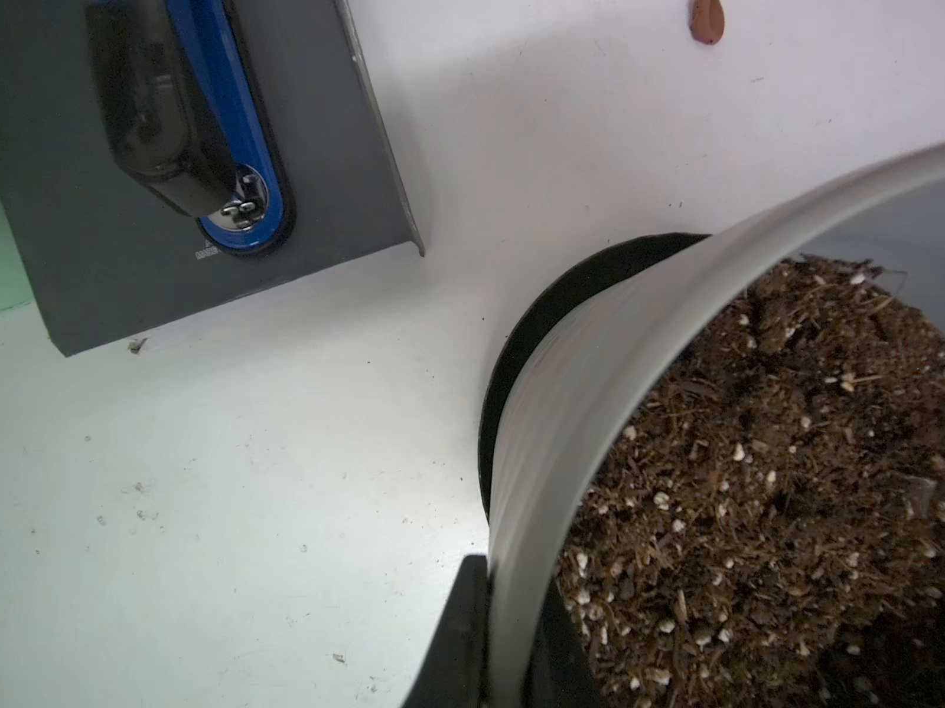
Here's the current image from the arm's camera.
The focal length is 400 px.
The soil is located 11.0 cm from the end effector's fingertips.
